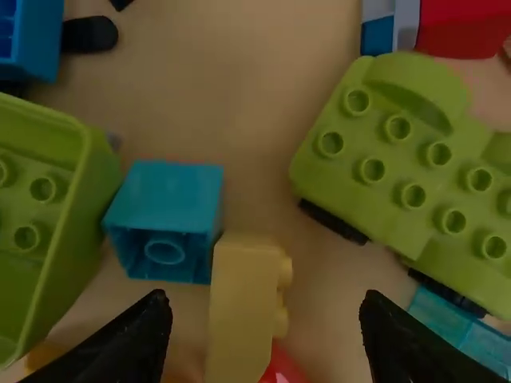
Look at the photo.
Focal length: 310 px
the move, not forward, that aims the claw at the red block at (457, 28) (cm)? Round it.
7 cm right and 8 cm up
The green toy car at (394, 167): still ahead of the fingertips after they advance 5 cm in the direction they face?
No
gripper pushed 2 cm where it points... still short of the red block at (457, 28)?
Yes
my fingertips and the hollow teal block at (162, 221): how far apart (cm)? Round it.
4 cm
